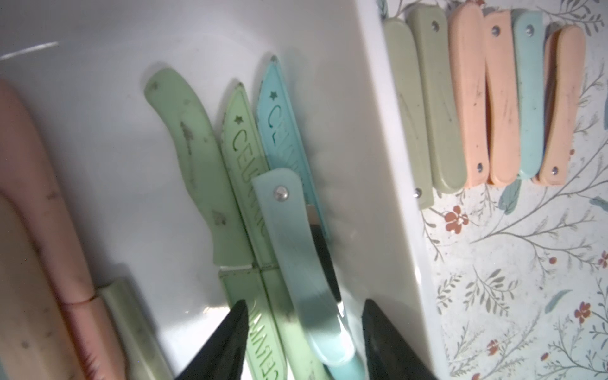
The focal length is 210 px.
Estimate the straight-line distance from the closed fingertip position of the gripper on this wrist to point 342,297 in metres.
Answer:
0.029

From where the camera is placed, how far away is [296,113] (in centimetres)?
9.9

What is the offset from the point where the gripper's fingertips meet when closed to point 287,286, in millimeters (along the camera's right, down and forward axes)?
(-8, -7, 7)

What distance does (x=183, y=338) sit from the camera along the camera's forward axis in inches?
4.21

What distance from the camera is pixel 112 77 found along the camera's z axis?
0.300ft

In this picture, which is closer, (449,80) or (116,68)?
(116,68)

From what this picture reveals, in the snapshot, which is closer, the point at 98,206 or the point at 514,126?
the point at 98,206

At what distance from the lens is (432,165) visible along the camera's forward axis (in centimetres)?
12.5

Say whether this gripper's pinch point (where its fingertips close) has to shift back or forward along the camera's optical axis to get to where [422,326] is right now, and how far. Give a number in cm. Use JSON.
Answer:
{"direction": "back", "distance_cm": 3.0}

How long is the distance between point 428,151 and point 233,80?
0.370 feet

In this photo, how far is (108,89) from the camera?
0.299 ft

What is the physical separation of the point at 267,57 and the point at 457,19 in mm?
112

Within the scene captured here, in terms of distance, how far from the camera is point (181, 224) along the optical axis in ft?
0.334

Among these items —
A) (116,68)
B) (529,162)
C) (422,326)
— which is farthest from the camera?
(529,162)

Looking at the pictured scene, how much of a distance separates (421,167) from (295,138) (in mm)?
75

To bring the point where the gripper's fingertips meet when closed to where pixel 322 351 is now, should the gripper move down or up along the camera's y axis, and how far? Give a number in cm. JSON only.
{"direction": "down", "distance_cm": 2.5}

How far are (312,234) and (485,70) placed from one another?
13.8 centimetres

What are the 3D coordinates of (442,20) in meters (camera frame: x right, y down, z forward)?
(0.081, -0.093, 0.125)

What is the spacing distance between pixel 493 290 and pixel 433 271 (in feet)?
0.191

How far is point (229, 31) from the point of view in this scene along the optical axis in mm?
100

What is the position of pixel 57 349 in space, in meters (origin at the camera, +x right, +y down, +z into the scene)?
(-0.093, 0.056, 0.080)

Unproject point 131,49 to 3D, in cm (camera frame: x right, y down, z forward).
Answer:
(-7.5, -5.7, 9.2)

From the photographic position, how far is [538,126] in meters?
0.141

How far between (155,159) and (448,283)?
19.0cm

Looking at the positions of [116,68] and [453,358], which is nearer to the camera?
[116,68]

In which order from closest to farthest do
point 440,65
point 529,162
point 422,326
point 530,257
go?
point 422,326, point 440,65, point 529,162, point 530,257

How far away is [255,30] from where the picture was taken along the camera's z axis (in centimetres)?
10.2
